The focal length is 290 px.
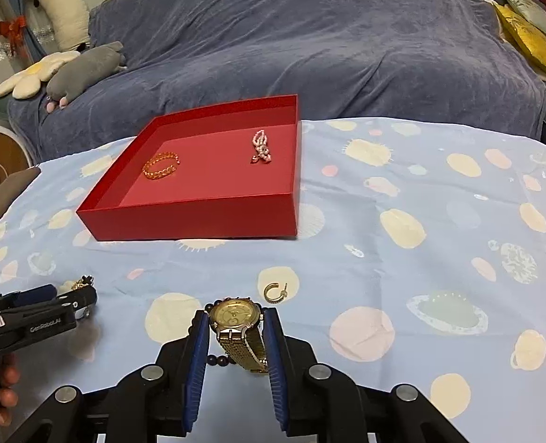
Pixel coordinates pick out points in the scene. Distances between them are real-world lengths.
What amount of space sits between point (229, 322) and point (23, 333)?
0.150m

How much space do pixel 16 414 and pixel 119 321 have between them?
153mm

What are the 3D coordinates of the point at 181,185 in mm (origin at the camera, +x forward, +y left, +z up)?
(358, 117, 47)

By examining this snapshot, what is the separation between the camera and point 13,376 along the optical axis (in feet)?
0.418

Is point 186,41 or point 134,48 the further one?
point 134,48

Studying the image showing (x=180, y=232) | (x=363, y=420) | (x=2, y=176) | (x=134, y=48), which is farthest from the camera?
(x=134, y=48)

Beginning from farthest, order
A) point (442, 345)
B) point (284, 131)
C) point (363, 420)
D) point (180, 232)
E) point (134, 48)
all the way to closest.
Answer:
point (134, 48) > point (284, 131) > point (180, 232) > point (442, 345) > point (363, 420)

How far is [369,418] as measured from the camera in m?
0.061

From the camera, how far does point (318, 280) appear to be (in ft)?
0.764

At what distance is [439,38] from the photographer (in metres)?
0.819

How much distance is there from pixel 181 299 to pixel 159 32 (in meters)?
1.448

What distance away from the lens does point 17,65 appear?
40.75 inches

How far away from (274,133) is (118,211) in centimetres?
25.0

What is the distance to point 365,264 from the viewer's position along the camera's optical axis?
237mm

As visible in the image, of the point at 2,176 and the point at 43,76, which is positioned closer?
the point at 2,176

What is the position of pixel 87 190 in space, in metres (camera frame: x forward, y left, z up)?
(0.393, 0.293, 0.054)

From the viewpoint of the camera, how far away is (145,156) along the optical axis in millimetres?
413

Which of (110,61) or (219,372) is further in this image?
(110,61)

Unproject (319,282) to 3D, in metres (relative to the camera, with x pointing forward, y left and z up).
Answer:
(0.231, -0.039, -0.049)

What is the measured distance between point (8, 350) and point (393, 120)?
1.778ft

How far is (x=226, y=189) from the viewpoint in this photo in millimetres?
336

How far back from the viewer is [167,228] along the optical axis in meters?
0.271

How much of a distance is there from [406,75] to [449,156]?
545mm
